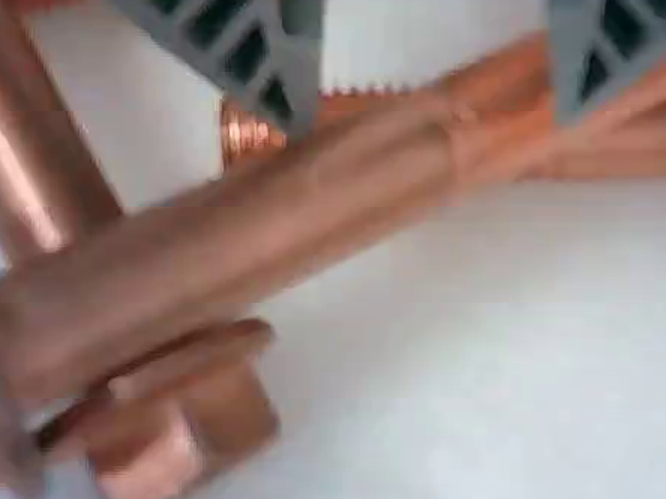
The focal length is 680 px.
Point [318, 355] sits 0.145 m from the camera.
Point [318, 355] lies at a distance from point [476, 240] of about 0.041 m.
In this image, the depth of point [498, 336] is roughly 0.143 m.
